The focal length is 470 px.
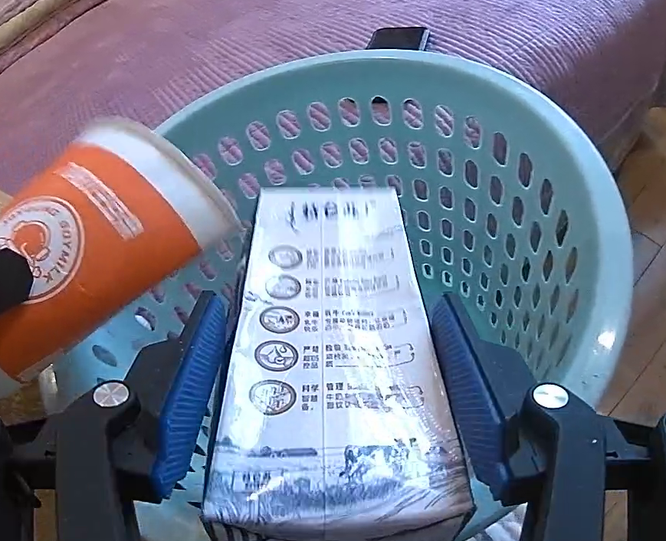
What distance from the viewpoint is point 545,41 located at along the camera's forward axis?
1.683ft

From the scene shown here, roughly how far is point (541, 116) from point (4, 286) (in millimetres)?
224

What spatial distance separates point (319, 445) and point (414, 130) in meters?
0.192

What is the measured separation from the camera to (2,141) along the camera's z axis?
0.776 metres

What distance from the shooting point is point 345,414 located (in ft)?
0.338

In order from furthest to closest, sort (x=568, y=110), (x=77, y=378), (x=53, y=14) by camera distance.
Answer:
(x=53, y=14) → (x=568, y=110) → (x=77, y=378)

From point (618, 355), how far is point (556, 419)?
0.235 ft

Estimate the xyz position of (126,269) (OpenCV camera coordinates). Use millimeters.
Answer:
(-76, 2, 163)

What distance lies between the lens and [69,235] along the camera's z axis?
0.152 m

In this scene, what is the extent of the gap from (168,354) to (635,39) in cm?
79.2

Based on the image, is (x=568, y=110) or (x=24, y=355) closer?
(x=24, y=355)

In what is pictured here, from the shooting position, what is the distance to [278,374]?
0.364 feet

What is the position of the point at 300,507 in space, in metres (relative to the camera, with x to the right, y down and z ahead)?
(-0.006, 0.047, 0.085)

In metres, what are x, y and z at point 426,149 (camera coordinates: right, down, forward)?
(0.051, -0.065, 0.248)

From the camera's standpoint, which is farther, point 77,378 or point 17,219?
point 77,378

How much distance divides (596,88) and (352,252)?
2.026ft

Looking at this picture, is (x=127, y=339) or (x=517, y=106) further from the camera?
(x=127, y=339)

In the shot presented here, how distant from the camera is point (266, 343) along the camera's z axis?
0.387ft

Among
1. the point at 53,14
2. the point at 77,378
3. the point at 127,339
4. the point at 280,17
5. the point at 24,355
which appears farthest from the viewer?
the point at 53,14

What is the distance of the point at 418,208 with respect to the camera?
27.5cm

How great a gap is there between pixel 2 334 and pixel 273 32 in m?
0.680

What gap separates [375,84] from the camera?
0.243m

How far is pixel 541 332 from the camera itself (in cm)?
20.2
